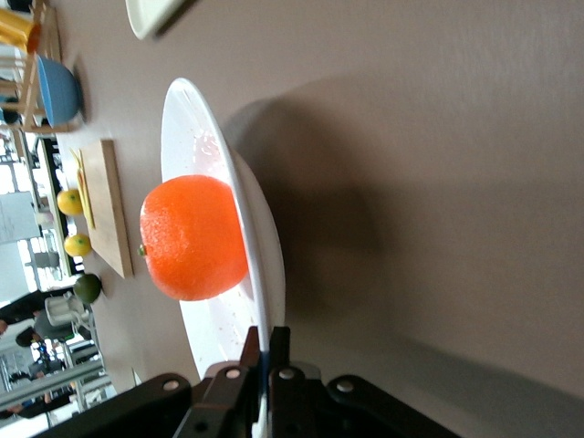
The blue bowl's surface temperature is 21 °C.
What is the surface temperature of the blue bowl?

21 °C

What depth does the camera see the orange at (192,238) at? Answer in millimetres. Format: JSON

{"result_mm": 173}

Is the camera closer to the plate at (203,137) than to the surface at (482,276)? Format: JSON

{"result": false}

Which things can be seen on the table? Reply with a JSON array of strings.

["orange fruit", "white dish", "wooden board", "yellow fruits", "dark green fruit", "blue bowl", "wooden rack"]

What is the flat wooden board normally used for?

It is normally used as a surface for cutting food.

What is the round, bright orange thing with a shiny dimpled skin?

An orange fruit

Tell me how far into the scene the surface at (213,200) sits, measured from the camera. Answer in millimetres. Format: JSON

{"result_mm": 183}

